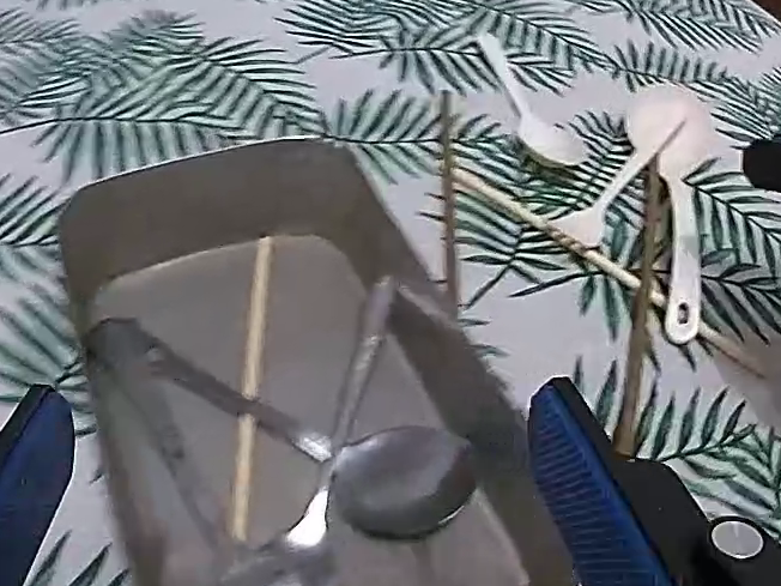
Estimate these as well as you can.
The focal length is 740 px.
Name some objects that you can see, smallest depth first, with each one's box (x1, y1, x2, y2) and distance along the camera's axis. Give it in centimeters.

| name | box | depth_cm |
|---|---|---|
| metal spoon | [87, 319, 477, 549] | 23.0 |
| wooden chopstick | [612, 163, 664, 457] | 26.0 |
| white plastic spoon | [552, 119, 683, 248] | 34.1 |
| white plastic spoon | [476, 32, 587, 169] | 36.6 |
| white plastic spoon | [625, 85, 720, 344] | 37.4 |

